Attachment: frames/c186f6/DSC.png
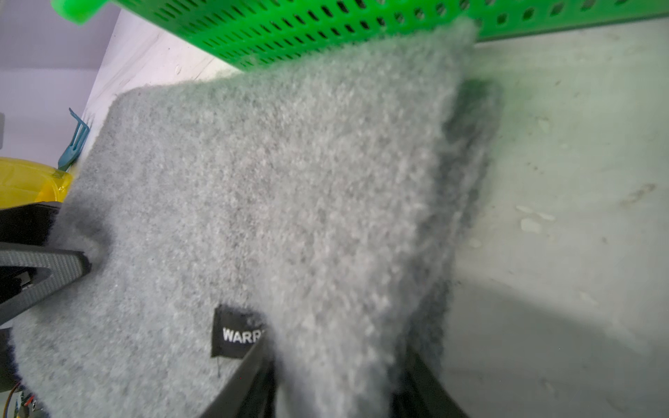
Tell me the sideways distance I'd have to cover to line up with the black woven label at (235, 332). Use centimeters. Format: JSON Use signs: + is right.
{"right_cm": -4.3}
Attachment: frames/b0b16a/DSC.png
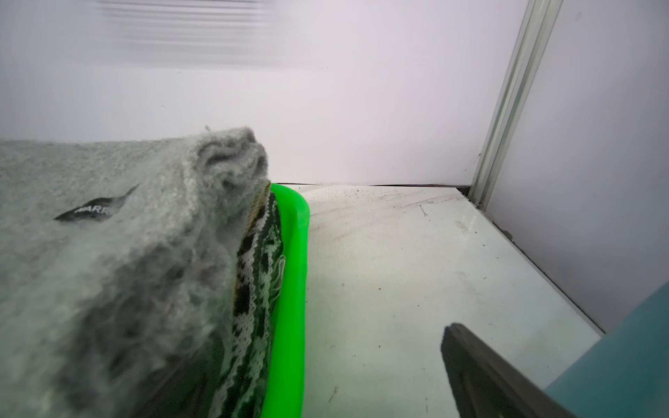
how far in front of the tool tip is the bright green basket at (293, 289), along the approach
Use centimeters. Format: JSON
{"value_cm": 5.1}
